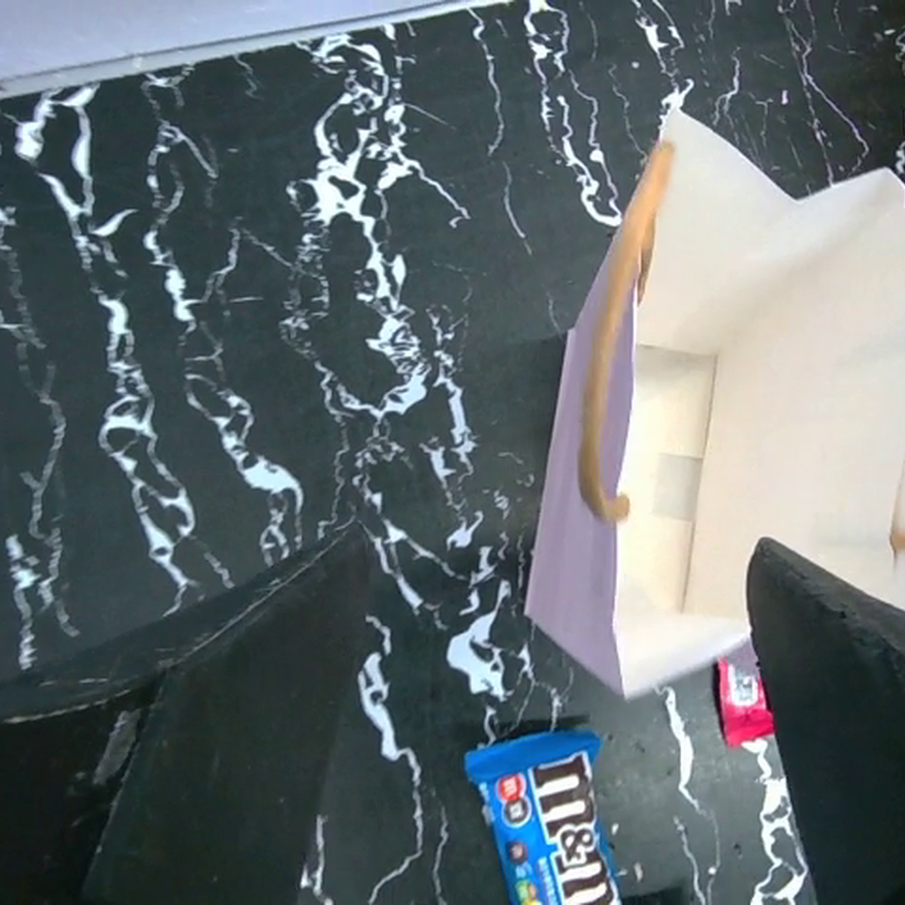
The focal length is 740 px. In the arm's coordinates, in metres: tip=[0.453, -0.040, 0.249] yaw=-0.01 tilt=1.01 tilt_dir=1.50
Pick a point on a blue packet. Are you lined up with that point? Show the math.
Blue packet: at (532, 781)
Going straight down, the gripper lands at: (523, 556)
Offset right in the image: about 0.004 m
Offset up in the image: about -0.102 m
Image right, in the arm's axes = (cos(yaw), sin(yaw)) = (cos(-0.01), sin(-0.01)) = (1.000, -0.010)
Image up, in the arm's axes = (-sin(yaw), cos(yaw)) = (0.010, 1.000)
Move = offset right * image right + offset up * image up = 0.004 * (1.000, -0.010) + (-0.102) * (0.010, 1.000) = (0.003, -0.102) m
New position = tip + move = (0.453, -0.040) + (0.003, -0.102) = (0.456, -0.142) m
Distance to move = sqrt(0.003^2 + (-0.102)^2) = 0.102 m
Lined up (within 0.02 m)? 0.102 >= 0.02, so no
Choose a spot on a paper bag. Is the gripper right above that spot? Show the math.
Paper bag: at (758, 396)
Going straight down, the gripper lands at: (523, 556)
Offset right in the image: about 0.097 m
Offset up in the image: about 0.068 m
Image right, in the arm's axes = (cos(yaw), sin(yaw)) = (cos(-0.01), sin(-0.01)) = (1.000, -0.010)
Image up, in the arm's axes = (-sin(yaw), cos(yaw)) = (0.010, 1.000)
Move = offset right * image right + offset up * image up = 0.097 * (1.000, -0.010) + 0.068 * (0.010, 1.000) = (0.098, 0.067) m
New position = tip + move = (0.453, -0.040) + (0.098, 0.067) = (0.551, 0.027) m
Distance to move = sqrt(0.098^2 + 0.067^2) = 0.119 m
Lined up (within 0.02 m)? 0.119 >= 0.02, so no
